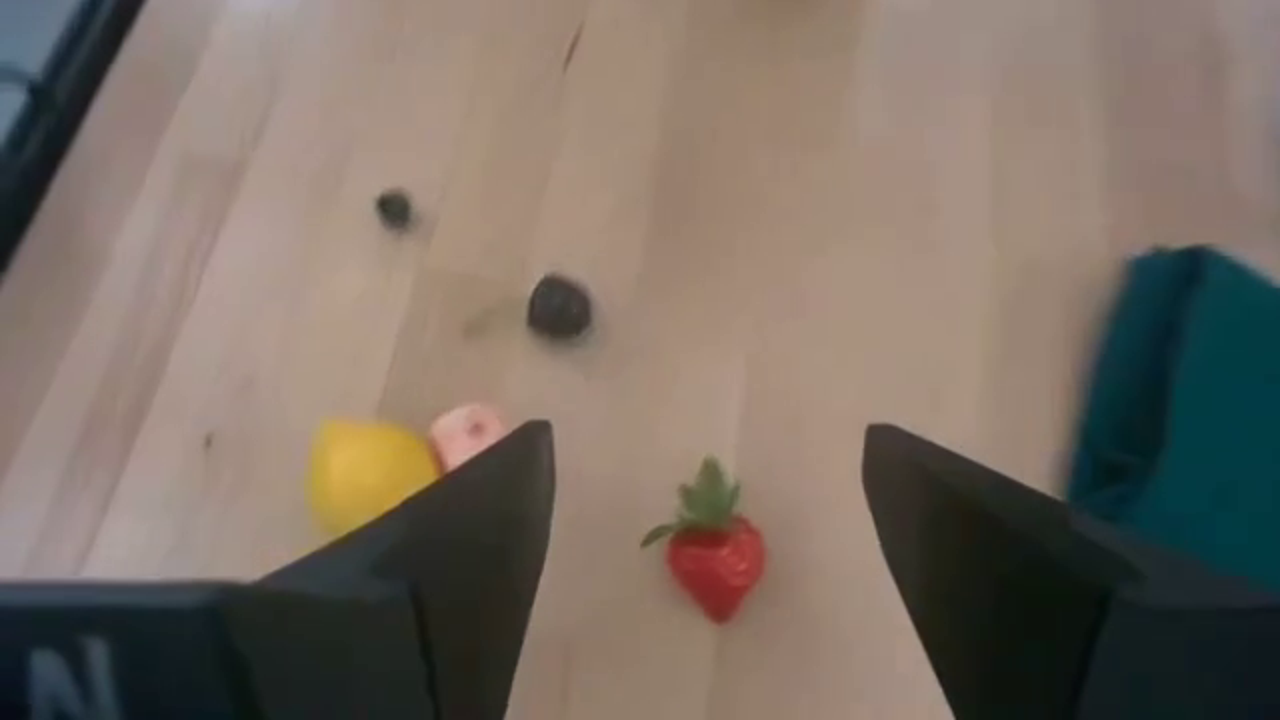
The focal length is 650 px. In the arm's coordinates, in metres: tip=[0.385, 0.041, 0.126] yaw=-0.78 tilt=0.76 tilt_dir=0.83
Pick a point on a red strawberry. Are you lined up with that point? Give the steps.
Red strawberry: at (715, 561)
Spot straight below the gripper: (684, 538)
Error right in the picture ≈ 0.010 m
Error up in the picture ≈ -0.007 m
Picture right, in the arm's axes = (cos(yaw), sin(yaw)) = (cos(-0.78), sin(-0.78)) = (0.711, -0.703)
Picture up, in the arm's axes = (-sin(yaw), cos(yaw)) = (0.703, 0.711)
Move = error right × picture right + error up × picture up = 0.010 × (0.711, -0.703) + (-0.007) × (0.703, 0.711) = (0.002, -0.012) m
Goal = tip + move = (0.385, 0.041) + (0.002, -0.012) = (0.387, 0.029) m
Length of the move = √(0.002² + (-0.012)²) = 0.012 m
Lined up (within 0.02 m)? 0.012 < 0.02, so yes
